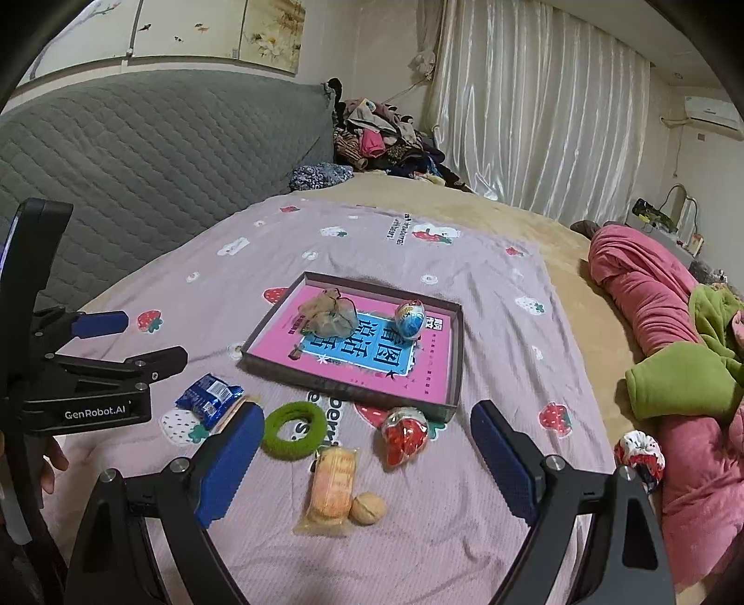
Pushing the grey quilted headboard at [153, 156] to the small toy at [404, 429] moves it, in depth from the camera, closer
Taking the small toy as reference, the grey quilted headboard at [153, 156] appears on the left side in the photo.
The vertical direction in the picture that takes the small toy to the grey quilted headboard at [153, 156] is up.
